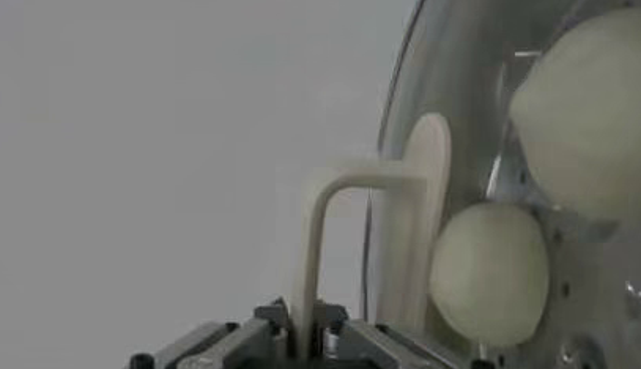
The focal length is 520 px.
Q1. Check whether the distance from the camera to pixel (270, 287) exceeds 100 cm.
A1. Nope.

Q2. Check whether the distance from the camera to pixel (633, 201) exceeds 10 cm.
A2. Yep.

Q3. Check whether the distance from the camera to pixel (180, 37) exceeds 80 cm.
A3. Nope.

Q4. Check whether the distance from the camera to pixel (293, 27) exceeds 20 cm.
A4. Yep.

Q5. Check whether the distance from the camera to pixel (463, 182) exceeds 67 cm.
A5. Nope.

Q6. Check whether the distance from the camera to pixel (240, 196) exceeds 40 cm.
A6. Yep.

